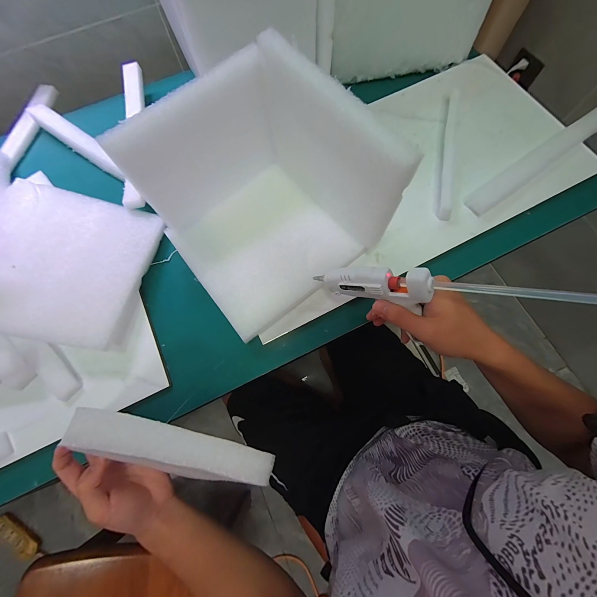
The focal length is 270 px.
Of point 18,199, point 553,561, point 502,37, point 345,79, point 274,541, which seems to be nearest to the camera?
point 553,561

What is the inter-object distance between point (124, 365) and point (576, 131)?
2.564 feet

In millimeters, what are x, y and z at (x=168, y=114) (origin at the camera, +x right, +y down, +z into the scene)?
(-135, -190, 278)

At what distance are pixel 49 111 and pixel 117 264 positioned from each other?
36.0 centimetres

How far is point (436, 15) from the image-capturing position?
446mm

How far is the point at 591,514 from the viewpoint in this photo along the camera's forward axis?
18.1 centimetres

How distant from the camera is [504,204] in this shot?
0.421 meters

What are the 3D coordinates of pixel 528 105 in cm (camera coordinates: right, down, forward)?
(40.6, -34.1, 47.6)

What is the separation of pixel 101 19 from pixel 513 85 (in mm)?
791

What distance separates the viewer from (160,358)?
1.180 feet

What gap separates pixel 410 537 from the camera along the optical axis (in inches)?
8.92

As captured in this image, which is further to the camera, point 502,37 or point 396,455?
point 502,37

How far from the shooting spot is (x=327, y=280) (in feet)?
1.050

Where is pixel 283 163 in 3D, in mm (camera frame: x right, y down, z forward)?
(-20, -182, 363)

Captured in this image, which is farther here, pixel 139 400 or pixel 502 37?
pixel 502 37

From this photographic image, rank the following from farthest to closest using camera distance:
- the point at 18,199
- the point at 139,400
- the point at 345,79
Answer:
the point at 345,79, the point at 18,199, the point at 139,400

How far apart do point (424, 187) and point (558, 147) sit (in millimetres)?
241

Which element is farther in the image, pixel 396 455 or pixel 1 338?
pixel 396 455

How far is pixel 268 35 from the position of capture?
265mm

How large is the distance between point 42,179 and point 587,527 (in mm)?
754

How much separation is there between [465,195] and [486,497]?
0.393m

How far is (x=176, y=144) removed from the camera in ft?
0.988

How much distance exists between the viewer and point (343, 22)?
0.430 metres
